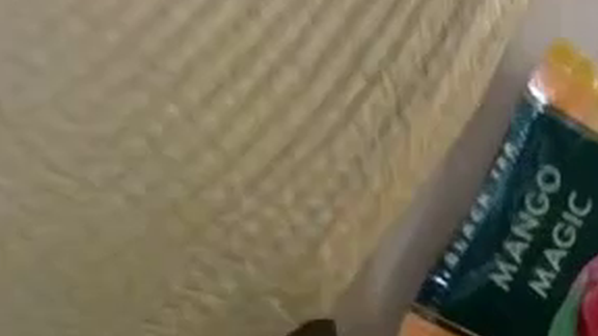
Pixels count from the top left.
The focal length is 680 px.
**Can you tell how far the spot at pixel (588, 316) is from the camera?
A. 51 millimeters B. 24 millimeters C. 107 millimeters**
C

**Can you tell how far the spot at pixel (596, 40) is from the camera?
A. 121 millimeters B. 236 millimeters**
A

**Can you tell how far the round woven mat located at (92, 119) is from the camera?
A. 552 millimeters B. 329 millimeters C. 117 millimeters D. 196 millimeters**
C

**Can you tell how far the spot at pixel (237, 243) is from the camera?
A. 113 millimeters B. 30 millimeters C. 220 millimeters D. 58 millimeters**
A

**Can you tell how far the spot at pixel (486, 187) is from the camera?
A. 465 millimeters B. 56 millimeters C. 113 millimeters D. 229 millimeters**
C

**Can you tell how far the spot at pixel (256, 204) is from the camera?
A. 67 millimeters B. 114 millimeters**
B

